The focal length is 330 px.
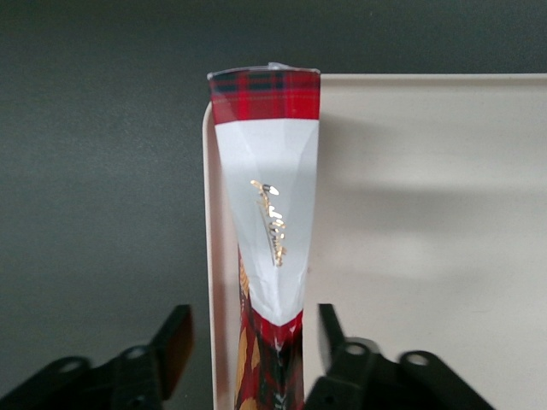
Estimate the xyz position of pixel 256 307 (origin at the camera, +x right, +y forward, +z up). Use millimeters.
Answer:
(-7, 115, -34)

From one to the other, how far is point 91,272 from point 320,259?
6.46 inches

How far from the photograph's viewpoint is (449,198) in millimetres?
224

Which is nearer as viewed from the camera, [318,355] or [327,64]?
[327,64]

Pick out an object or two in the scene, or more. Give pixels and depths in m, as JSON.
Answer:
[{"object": "cream tray", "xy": [427, 255], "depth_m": 0.230}, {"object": "red cookie box", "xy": [267, 197], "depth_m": 0.106}]

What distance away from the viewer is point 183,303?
9.44 inches

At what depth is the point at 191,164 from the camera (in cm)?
22.4

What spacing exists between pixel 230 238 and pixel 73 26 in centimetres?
17.0

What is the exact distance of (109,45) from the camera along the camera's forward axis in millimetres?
213

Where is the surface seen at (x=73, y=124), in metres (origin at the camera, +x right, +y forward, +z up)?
(-0.136, 0.221, 0.057)

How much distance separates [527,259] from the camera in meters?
0.230

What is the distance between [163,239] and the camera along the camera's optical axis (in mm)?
233

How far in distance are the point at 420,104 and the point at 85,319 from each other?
0.919 feet

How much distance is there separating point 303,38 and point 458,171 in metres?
0.135

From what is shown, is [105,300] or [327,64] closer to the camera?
[327,64]

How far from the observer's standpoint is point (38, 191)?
0.228m

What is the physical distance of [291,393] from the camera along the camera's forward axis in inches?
4.73
